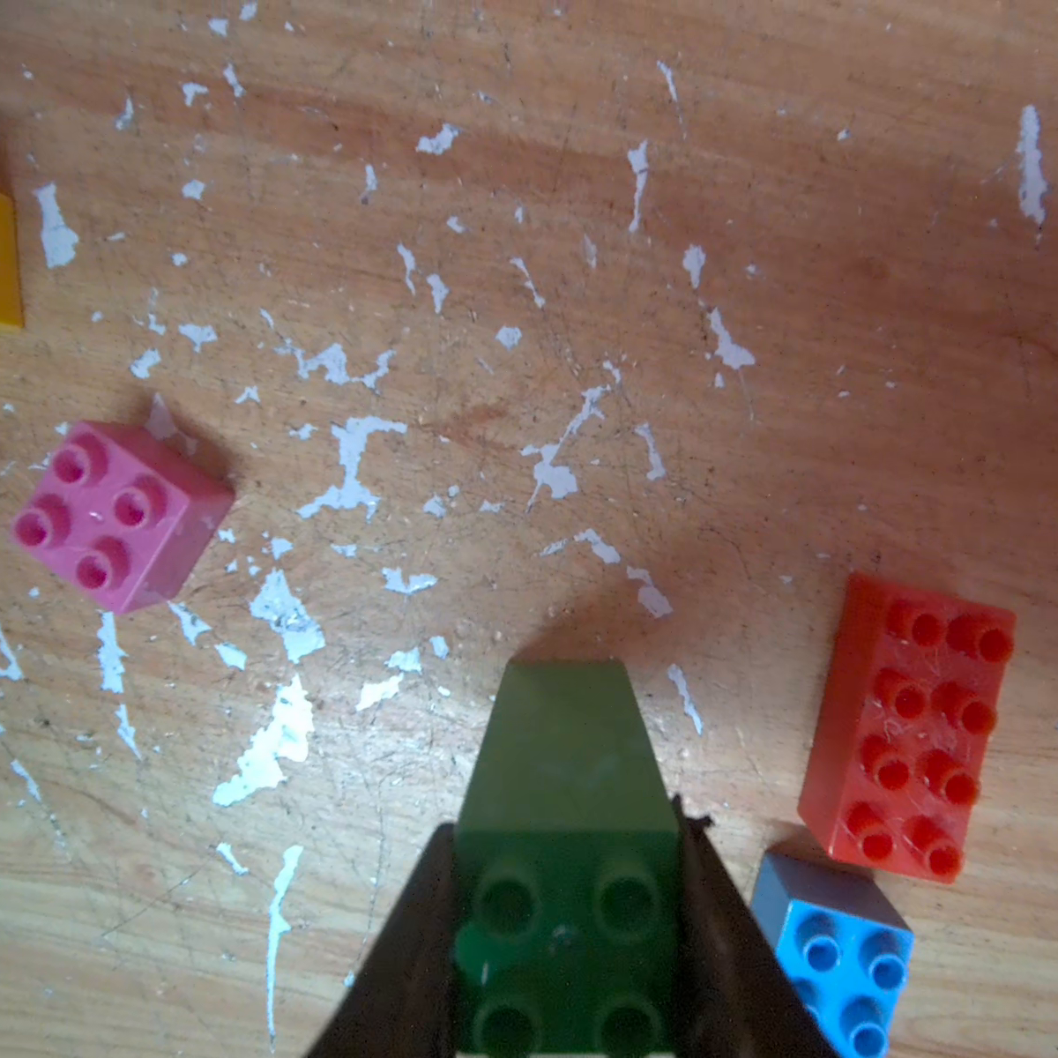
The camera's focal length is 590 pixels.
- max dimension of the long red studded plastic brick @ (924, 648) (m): 0.061
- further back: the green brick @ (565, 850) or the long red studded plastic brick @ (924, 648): long red studded plastic brick
